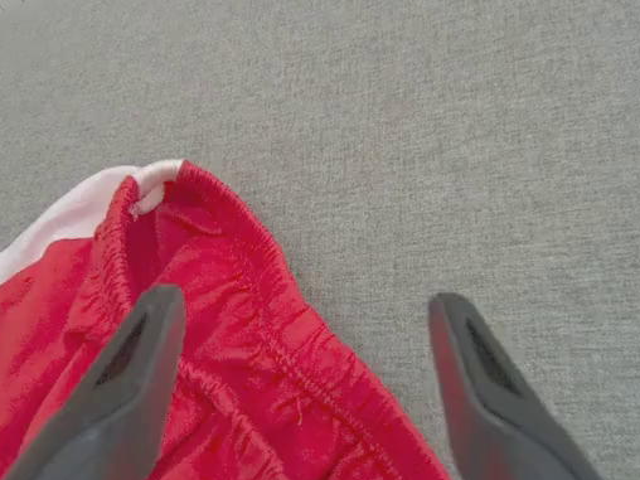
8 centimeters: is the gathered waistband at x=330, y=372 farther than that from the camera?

Yes

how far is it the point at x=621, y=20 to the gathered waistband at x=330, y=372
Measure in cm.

15.5 centimeters

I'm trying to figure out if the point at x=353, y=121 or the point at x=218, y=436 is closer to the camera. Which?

The point at x=218, y=436

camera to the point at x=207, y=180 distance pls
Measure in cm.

22.0 centimeters

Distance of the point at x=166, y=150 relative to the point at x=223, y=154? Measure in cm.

3.1 centimeters

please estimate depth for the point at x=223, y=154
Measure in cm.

25.8 centimeters

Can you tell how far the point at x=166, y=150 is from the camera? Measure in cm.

27.3 centimeters

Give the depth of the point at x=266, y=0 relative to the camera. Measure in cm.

30.3 centimeters

